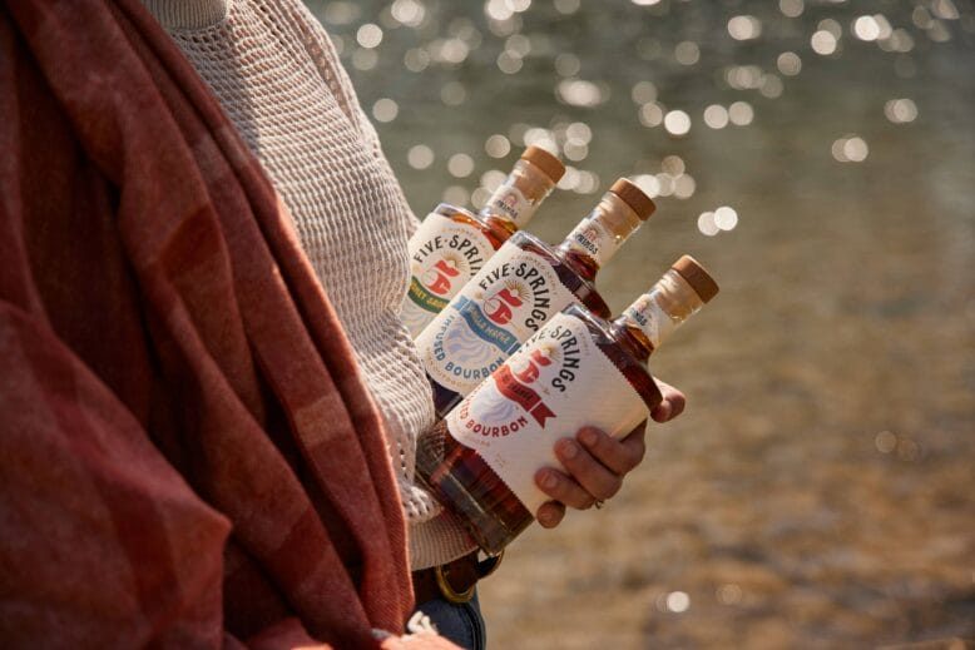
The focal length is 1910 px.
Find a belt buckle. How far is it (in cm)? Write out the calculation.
Pixel: (468, 591)
Endpoints: (440, 593), (503, 557)
Size in pixels = √((503 − 440)² + (593 − 557)²) = 73 px
Physical size ≈ 5.0 cm
Distance from the camera = focal length × physical size / size in pixels = 1910 × 5.0 / 73 = 130.8 cm
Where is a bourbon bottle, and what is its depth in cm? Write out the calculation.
Pixel: (555, 403)
Endpoints: (448, 506), (698, 266)
Size in pixels = √((698 − 448)² + (506 − 266)²) = 347 px
Physical size ≈ 23.1 cm
Distance from the camera = focal length × physical size / size in pixels = 1910 × 23.1 / 347 = 127.1 cm
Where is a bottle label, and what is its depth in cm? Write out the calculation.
Pixel: (544, 406)
Endpoints: (476, 451), (609, 361)
Size in pixels = √((609 − 476)² + (451 − 361)²) = 161 px
Physical size ≈ 10.6 cm
Distance from the camera = focal length × physical size / size in pixels = 1910 × 10.6 / 161 = 125.8 cm
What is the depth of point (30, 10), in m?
1.060
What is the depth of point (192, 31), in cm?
125.5
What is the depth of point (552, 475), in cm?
126.9
